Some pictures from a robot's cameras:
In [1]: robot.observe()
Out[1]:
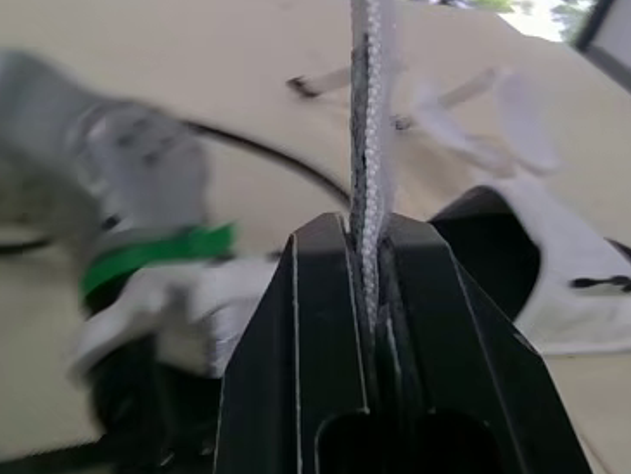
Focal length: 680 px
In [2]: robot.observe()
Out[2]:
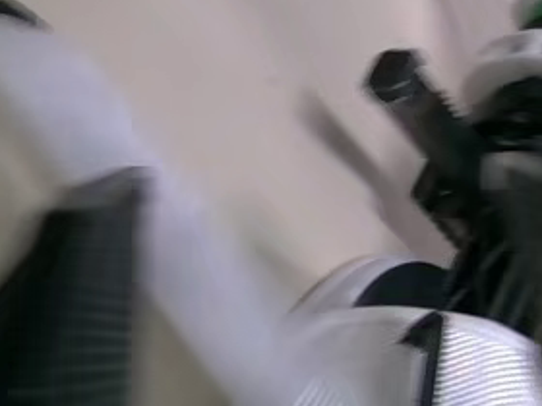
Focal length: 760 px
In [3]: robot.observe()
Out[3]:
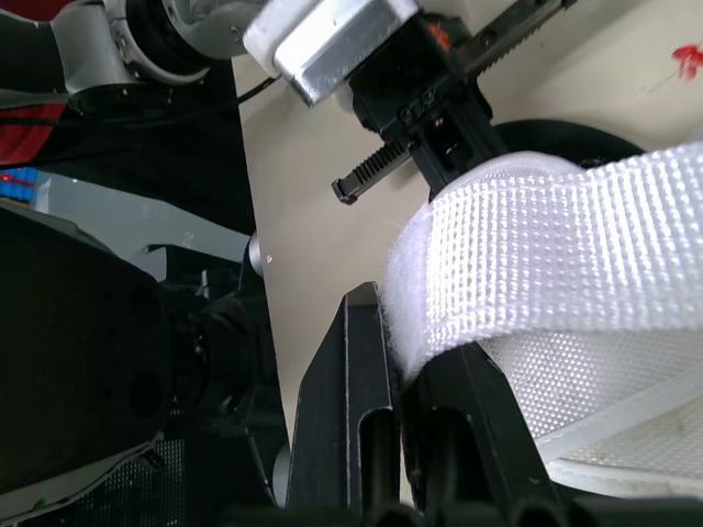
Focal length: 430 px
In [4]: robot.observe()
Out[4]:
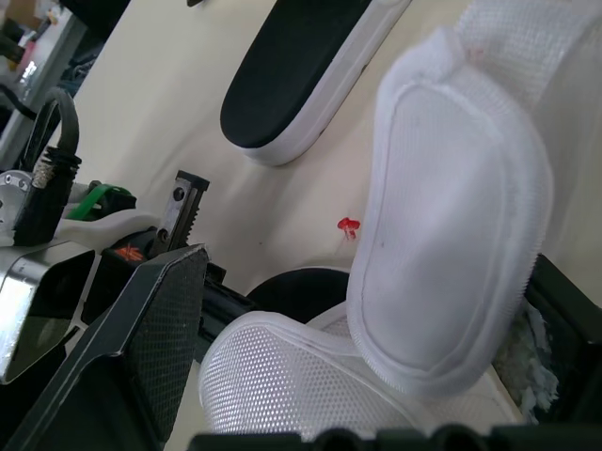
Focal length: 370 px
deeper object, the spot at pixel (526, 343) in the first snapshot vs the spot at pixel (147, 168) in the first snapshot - The spot at pixel (147, 168) in the first snapshot
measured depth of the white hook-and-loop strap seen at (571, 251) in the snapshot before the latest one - 6.2 cm
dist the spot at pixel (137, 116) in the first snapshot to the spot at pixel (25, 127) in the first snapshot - 4.0 cm
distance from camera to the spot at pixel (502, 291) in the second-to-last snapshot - 6.1 cm
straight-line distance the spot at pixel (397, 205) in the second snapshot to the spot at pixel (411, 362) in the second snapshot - 9.1 cm
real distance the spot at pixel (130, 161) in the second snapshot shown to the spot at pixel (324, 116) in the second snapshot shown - 8.2 cm
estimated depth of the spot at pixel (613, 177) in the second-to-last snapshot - 6.3 cm
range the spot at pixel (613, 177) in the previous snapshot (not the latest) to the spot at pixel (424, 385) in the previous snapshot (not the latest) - 4.2 cm
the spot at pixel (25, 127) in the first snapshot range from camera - 22.5 cm
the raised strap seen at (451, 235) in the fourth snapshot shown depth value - 6.9 cm
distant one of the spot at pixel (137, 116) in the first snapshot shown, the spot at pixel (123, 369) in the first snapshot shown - The spot at pixel (137, 116) in the first snapshot shown
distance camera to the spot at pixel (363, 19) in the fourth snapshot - 18.6 cm
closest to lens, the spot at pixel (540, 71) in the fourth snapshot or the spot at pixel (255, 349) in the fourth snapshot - The spot at pixel (540, 71) in the fourth snapshot
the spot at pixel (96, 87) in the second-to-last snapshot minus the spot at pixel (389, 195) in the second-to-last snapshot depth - 3.6 cm
